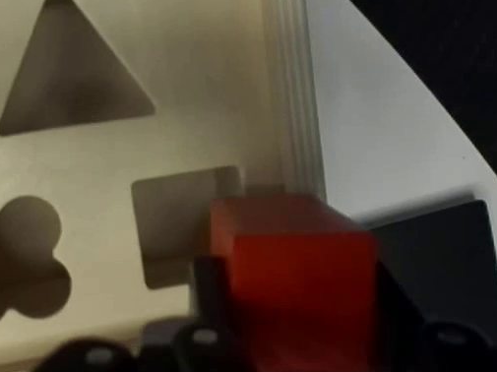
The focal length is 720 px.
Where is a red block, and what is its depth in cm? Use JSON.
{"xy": [299, 286], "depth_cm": 14.5}
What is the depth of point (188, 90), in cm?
21.8
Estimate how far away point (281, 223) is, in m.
0.156
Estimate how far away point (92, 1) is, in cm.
21.1
